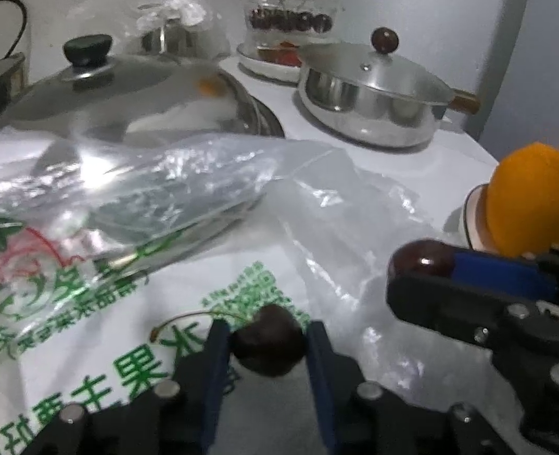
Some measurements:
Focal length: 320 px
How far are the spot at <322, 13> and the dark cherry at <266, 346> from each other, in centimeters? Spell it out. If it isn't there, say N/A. forty centimetres
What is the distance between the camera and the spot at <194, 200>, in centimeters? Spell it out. fourteen centimetres
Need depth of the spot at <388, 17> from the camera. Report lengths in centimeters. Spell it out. fifty centimetres
